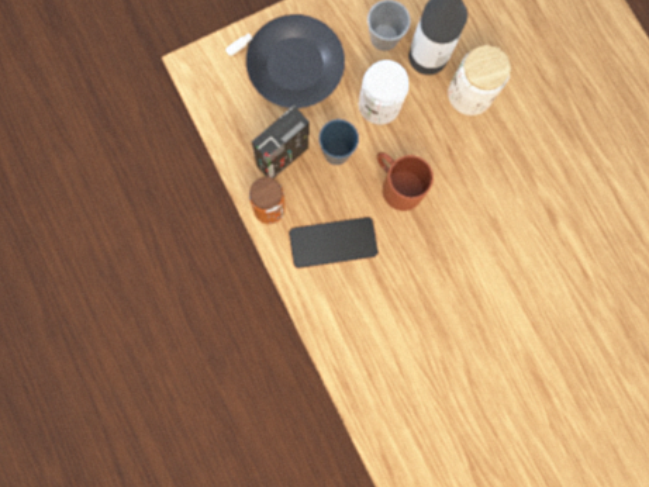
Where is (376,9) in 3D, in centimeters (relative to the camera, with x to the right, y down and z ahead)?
(9.7, -43.6, 145.0)

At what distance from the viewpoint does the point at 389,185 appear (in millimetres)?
1367

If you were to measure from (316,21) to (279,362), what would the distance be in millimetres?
955

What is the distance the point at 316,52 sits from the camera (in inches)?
59.05

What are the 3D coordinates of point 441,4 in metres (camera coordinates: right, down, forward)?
(0.191, -0.389, 1.276)

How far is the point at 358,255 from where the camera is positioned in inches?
56.64

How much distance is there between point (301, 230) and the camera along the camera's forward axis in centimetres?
144.3

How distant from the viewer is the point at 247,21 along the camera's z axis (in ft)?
4.953

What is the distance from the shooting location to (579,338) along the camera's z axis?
1436mm

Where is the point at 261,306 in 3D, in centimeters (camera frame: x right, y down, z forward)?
(-17.0, 16.8, 211.1)

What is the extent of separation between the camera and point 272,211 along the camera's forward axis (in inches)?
52.55

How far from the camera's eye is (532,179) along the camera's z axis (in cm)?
147.9

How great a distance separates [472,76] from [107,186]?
1.171m

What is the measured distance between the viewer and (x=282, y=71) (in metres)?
1.492
